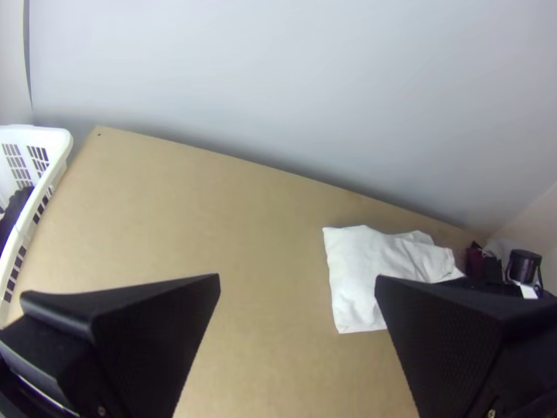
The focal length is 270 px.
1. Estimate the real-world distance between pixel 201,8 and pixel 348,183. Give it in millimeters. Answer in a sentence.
It comes to 589 mm.
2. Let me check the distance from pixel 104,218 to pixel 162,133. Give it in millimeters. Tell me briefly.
Roughly 326 mm.
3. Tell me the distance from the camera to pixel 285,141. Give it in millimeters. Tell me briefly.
Close to 636 mm.
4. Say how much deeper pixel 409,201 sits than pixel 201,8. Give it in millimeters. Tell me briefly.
By about 408 mm.
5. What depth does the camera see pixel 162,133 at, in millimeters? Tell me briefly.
Close to 615 mm.
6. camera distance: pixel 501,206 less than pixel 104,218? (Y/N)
N
